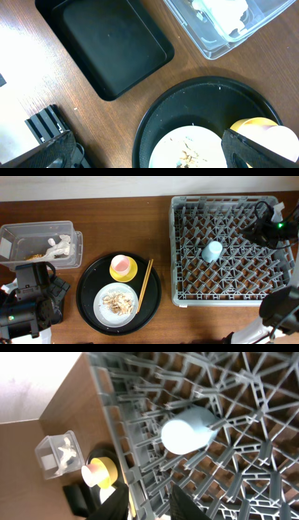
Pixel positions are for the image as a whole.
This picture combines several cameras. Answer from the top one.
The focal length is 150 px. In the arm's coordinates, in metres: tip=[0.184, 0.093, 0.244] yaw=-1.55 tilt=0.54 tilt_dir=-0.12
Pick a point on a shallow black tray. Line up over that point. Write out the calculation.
Shallow black tray: at (112, 44)
Spot straight below the gripper: (139, 107)
Offset right in the image ≈ -0.068 m
Offset up in the image ≈ 0.147 m
Image right, in the arm's axes = (cos(yaw), sin(yaw)) = (cos(-1.55), sin(-1.55)) = (0.021, -1.000)
Image up, in the arm's axes = (-sin(yaw), cos(yaw)) = (1.000, 0.021)
Move = offset right × image right + offset up × image up = -0.068 × (0.021, -1.000) + 0.147 × (1.000, 0.021) = (0.146, 0.071) m
Goal = tip + move = (0.184, 0.093) + (0.146, 0.071) = (0.330, 0.164) m
Distance to move = √(0.146² + 0.071²) = 0.162 m
Lined up before moving (within 0.02 m)? 0.162 ≥ 0.02, so no
